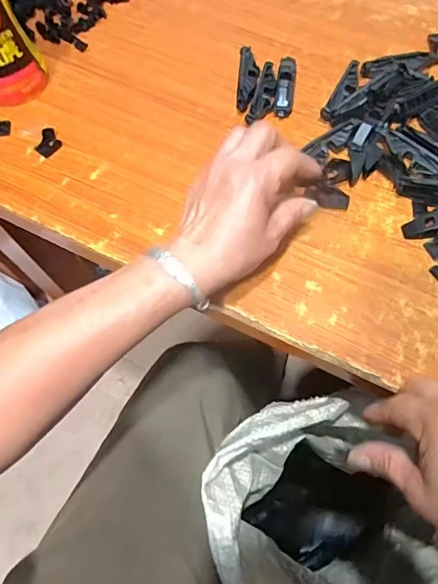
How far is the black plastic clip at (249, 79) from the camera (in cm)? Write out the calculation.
Endpoints: (248, 46), (243, 113)
True span ≈ 6.8 cm
Apparent span = √((248 - 243)² + (113 - 46)²) = 67 px
Focal length ≈ 460 px
Depth = focal length · true span / apparent span = 460 · 6.8 / 67 = 46.7 cm
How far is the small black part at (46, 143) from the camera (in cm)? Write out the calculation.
Endpoints: (34, 150), (55, 130)
True span ≈ 2.8 cm
Apparent span = √((55 - 34)² + (150 - 130)²) = 29 px
Depth = focal length · true span / apparent span = 460 · 2.8 / 29 = 44.4 cm
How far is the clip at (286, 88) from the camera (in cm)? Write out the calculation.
Endpoints: (289, 56), (280, 118)
True span ≈ 6.3 cm
Apparent span = √((289 - 280)² + (118 - 56)²) = 63 px
Depth = focal length · true span / apparent span = 460 · 6.3 / 63 = 46.0 cm
